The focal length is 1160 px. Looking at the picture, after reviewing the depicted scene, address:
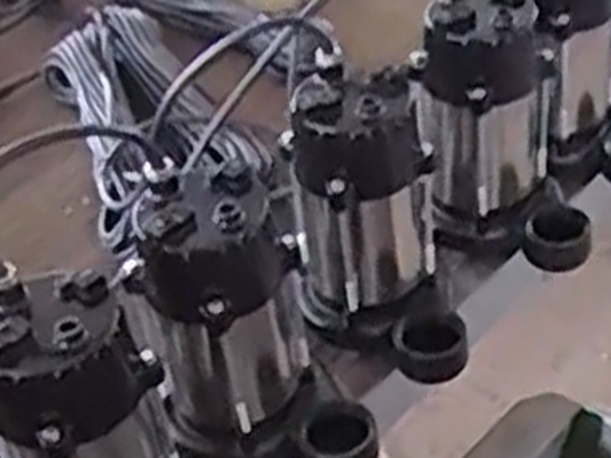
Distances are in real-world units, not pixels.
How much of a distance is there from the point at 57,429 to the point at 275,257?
0.556 ft

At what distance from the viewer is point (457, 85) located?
89.0 cm

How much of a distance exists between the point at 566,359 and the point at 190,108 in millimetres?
1011

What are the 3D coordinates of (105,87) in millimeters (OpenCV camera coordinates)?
(-189, -133, 1125)

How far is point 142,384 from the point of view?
0.681 m

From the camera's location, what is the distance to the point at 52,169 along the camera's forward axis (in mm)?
1130

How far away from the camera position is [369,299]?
871 mm

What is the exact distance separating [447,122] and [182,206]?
0.275 meters

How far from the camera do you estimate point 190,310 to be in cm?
73.0

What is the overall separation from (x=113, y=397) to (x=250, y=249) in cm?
12.0

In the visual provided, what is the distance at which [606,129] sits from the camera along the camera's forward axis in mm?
1027

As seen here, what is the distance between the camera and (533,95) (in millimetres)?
912

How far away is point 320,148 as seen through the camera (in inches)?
31.70

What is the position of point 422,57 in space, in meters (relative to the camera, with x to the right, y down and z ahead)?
(0.091, -0.133, 0.907)

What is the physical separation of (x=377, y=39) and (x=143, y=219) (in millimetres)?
695

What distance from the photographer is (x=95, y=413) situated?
2.188ft

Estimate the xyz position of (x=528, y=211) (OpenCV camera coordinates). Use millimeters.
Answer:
(183, -15, 948)

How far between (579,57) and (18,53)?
2.013 ft

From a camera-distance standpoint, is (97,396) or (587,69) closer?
(97,396)
